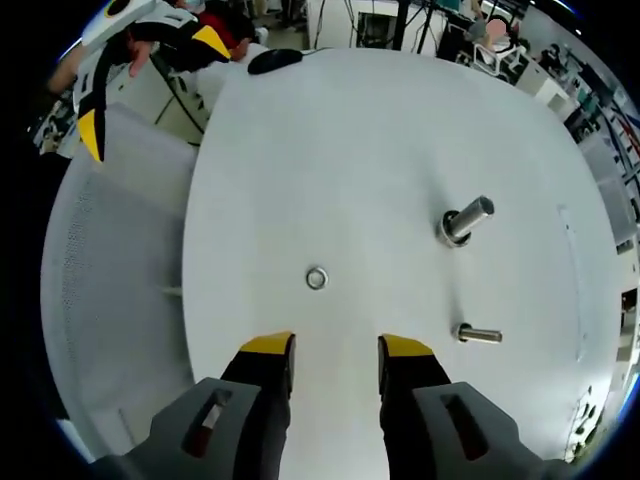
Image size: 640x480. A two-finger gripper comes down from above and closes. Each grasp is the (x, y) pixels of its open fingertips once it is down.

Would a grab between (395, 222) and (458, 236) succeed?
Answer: No

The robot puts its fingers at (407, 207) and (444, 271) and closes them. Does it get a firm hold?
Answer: No

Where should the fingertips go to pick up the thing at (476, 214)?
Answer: [[449, 197], [482, 244]]

